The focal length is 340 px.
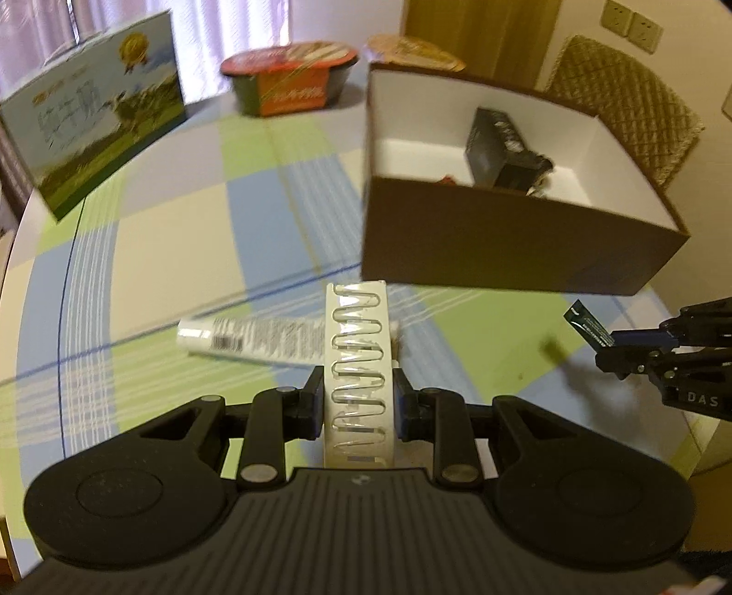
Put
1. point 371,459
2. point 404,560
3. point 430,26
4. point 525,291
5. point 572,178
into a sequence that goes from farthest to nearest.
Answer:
1. point 430,26
2. point 572,178
3. point 525,291
4. point 371,459
5. point 404,560

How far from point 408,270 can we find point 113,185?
411mm

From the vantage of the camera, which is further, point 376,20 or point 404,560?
point 376,20

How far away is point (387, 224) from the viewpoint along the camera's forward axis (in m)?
0.25

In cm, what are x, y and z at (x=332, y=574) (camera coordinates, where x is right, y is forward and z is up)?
(-0.5, 3.7, -4.0)

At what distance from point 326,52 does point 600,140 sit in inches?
16.49

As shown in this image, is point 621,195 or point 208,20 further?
point 208,20

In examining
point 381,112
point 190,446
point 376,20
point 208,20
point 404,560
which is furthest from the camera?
point 208,20

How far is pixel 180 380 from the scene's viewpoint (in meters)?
0.24

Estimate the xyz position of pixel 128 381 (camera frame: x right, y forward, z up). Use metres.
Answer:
(-0.202, 0.238, -0.073)

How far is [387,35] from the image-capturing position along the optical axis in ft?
1.64

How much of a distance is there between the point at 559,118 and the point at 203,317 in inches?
19.74

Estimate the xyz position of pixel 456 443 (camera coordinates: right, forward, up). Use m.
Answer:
(0.021, 0.072, -0.034)

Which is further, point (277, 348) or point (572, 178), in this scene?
point (572, 178)

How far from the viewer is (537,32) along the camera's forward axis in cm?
62.9

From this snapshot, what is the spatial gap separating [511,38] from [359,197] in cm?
71.2

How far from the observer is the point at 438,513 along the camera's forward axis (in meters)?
0.05

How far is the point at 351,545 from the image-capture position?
0.142 ft

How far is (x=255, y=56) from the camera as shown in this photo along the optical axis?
0.40 m

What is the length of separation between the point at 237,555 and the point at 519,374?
10.94 inches

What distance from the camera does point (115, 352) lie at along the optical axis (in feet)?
0.82

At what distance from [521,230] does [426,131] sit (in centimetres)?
24.8

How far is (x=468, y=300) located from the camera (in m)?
0.31
